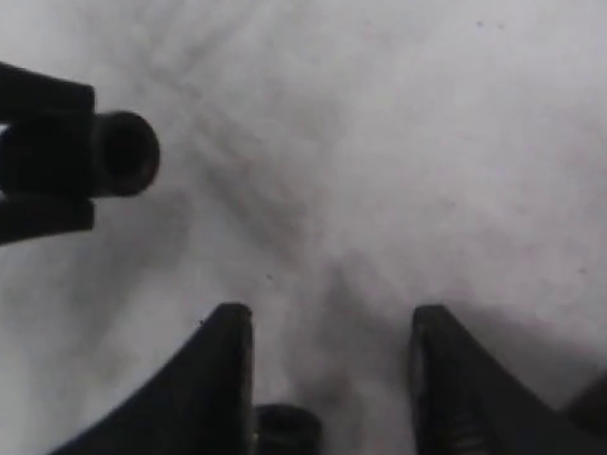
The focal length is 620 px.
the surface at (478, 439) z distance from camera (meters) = 0.080
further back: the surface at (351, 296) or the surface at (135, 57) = surface at (135, 57)
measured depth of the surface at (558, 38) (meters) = 0.118
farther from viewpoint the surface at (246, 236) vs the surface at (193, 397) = surface at (246, 236)
